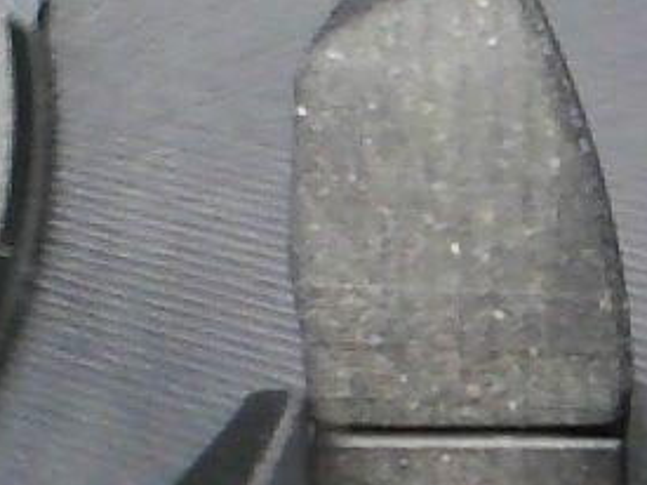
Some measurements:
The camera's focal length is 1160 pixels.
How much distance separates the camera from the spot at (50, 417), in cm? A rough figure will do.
24 cm
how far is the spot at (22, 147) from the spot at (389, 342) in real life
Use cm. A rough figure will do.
15 cm
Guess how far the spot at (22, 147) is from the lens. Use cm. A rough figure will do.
25 cm
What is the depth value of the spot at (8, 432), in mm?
245 mm
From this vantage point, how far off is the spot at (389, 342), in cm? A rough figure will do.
12 cm
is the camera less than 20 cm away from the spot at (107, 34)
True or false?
false
